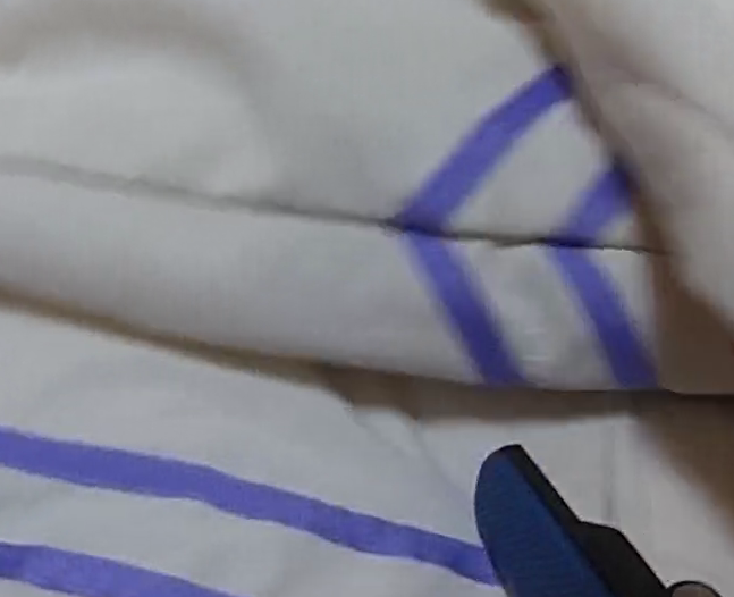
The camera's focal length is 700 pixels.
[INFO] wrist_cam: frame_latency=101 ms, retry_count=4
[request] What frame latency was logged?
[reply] 101 ms
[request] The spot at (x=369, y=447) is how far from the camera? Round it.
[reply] 0.11 m
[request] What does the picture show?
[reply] It shows off-white fabric with purple stripes and folds, with a dark blue and black gripper tip at the lower edge.
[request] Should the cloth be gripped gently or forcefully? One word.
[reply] Gently
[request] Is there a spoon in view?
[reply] No, there's no spoon.
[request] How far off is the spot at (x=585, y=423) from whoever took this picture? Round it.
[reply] 0.12 m
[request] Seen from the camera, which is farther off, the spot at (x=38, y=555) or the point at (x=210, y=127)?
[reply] The point at (x=210, y=127)
